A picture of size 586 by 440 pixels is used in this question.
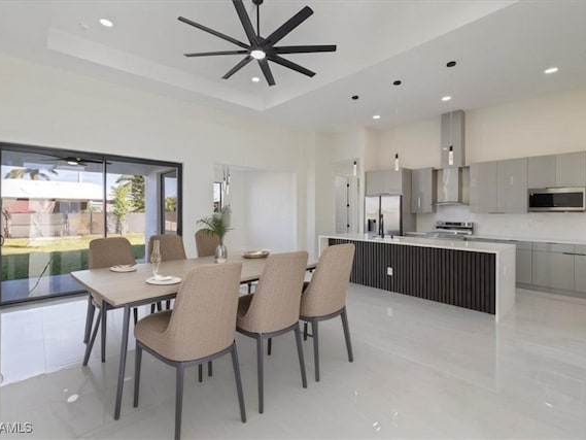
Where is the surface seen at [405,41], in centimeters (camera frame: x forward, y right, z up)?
(343, 125, 198)

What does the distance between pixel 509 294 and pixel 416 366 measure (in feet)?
7.14

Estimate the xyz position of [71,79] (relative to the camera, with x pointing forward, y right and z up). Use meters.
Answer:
(4.08, -2.95, 1.87)

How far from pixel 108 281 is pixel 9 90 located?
3329 millimetres

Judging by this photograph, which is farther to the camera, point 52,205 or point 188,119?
point 188,119

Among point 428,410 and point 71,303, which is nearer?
point 428,410

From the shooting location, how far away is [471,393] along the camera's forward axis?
210 centimetres

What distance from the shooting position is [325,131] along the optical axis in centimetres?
705

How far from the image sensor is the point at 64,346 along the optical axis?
2769 mm

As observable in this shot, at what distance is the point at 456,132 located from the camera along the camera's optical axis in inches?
225

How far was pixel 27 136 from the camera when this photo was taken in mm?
3809

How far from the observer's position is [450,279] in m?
3.97

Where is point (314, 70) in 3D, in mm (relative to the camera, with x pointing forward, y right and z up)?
(4495, 314, 2183)

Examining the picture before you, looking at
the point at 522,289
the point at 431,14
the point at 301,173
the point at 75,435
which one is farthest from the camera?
the point at 301,173

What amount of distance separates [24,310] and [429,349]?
4573mm

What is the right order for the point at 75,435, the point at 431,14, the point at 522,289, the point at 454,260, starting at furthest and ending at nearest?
the point at 522,289
the point at 454,260
the point at 431,14
the point at 75,435

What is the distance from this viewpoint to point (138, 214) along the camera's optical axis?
5064mm

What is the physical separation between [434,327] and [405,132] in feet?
15.0

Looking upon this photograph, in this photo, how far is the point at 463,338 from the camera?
118 inches

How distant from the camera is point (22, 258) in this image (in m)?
3.98

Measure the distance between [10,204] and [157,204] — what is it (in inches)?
74.4

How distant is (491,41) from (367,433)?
3.83m
